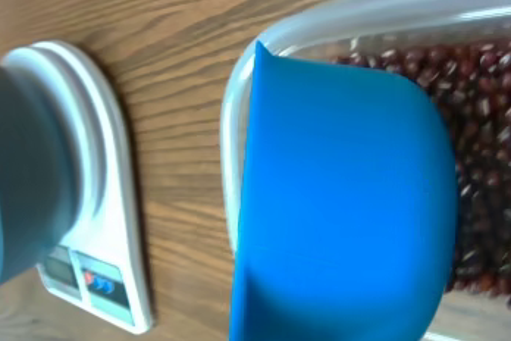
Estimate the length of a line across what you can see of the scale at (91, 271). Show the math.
Physical size ≈ 21.8 cm
Opposite edges: (55, 42), (102, 317)
Apparent size = √((102 − 55)² + (317 − 42)²) = 279 px
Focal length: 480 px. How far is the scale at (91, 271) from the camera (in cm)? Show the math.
Depth = focal length × physical size / apparent size = 480 × 21.8 / 279 = 37.5 cm
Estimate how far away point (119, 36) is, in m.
0.321
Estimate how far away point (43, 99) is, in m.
0.313
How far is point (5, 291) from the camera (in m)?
0.581
